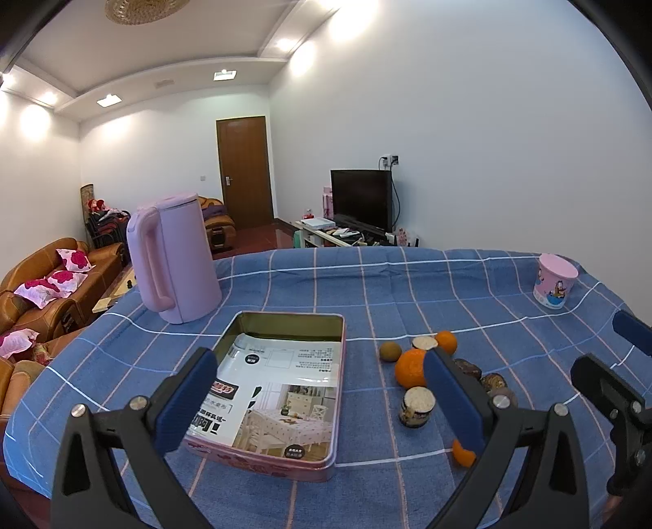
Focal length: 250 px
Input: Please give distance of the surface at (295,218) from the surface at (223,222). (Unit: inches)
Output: 42.9 in
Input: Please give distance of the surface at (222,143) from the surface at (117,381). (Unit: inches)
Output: 170.9 in
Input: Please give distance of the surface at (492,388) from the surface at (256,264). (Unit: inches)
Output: 18.0 in
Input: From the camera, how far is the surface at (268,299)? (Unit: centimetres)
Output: 45.2 cm
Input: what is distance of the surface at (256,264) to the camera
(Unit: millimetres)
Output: 499 mm
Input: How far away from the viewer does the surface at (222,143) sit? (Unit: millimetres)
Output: 3564 mm
